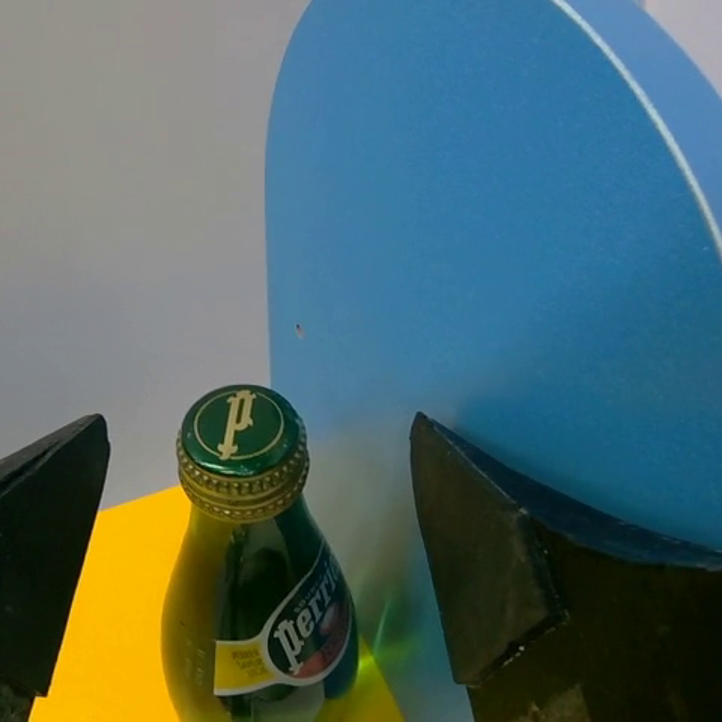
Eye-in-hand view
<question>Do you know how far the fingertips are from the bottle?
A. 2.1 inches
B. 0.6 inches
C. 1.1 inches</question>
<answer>A.</answer>
